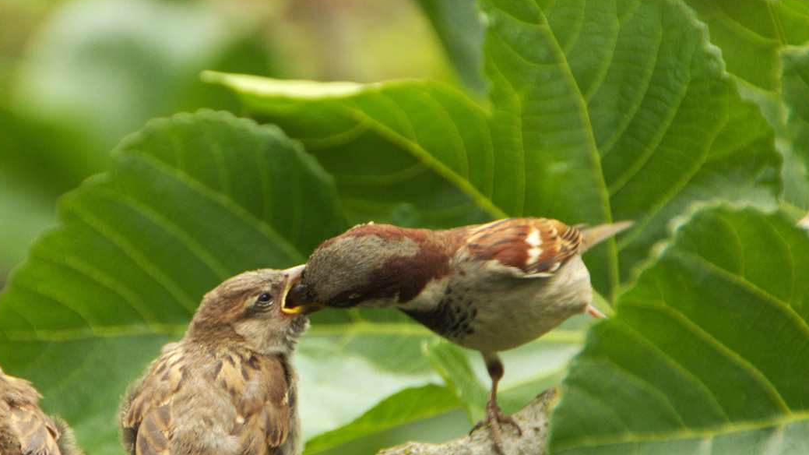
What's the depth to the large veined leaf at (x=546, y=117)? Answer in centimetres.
Roughly 58.8 cm.
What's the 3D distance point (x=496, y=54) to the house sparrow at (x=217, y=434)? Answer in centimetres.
Roughly 17.9 cm.
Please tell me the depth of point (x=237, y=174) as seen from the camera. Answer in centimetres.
Roughly 61.6 cm.
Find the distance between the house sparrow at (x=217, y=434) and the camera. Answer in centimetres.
Roughly 61.8 cm.
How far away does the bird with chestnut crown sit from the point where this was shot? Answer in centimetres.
Roughly 59.3 cm.
